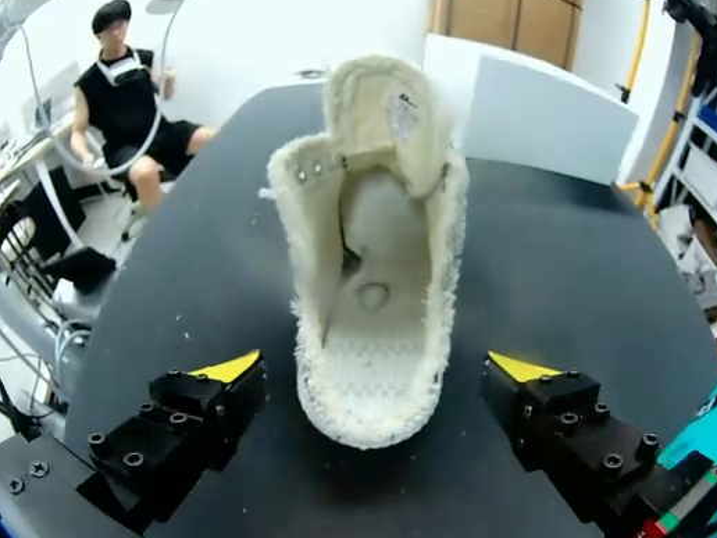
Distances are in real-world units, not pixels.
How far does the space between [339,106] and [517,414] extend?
0.560 ft

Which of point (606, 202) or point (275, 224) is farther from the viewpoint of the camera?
point (606, 202)

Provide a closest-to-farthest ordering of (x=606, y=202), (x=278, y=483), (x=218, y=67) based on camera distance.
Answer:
(x=278, y=483), (x=606, y=202), (x=218, y=67)

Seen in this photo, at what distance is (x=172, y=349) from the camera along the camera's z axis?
0.550 ft

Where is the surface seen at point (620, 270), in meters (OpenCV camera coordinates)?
(0.273, 0.005, 0.218)

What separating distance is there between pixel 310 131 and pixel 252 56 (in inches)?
50.25

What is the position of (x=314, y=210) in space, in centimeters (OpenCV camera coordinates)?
(-2.4, -3.2, 15.9)

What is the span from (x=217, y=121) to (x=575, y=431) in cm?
187.2

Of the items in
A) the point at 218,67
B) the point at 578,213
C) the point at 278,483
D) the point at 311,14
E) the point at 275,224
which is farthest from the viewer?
the point at 218,67

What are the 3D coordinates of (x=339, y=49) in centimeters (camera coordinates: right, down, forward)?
(-11.0, -106.8, 114.9)

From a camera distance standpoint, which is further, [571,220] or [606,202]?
[606,202]

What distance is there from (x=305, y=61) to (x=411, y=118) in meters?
1.44

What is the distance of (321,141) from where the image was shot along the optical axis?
0.16m

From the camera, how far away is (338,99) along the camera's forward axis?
14.7cm

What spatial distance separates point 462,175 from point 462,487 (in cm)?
16.1

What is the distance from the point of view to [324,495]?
11.8cm

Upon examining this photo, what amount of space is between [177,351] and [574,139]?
500mm

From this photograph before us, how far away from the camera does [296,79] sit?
3.862 ft

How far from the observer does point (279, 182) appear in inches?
5.19

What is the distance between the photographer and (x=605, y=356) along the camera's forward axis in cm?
16.0

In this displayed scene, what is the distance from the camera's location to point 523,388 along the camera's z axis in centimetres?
7.4

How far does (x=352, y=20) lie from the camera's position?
3.385 feet

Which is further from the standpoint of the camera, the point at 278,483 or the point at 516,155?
the point at 516,155
